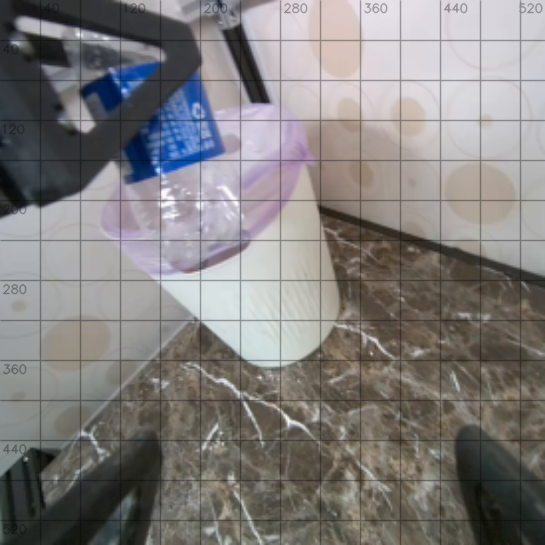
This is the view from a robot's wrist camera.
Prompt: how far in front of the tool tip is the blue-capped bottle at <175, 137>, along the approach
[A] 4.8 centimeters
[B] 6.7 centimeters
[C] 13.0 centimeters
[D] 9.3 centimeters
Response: D

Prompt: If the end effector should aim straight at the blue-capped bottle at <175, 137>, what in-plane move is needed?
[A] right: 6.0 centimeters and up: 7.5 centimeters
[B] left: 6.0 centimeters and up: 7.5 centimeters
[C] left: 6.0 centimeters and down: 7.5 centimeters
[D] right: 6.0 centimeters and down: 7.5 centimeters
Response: B

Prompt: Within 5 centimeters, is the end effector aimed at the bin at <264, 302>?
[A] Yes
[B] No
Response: B

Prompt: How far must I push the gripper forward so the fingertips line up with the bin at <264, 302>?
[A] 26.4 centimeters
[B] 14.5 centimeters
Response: A

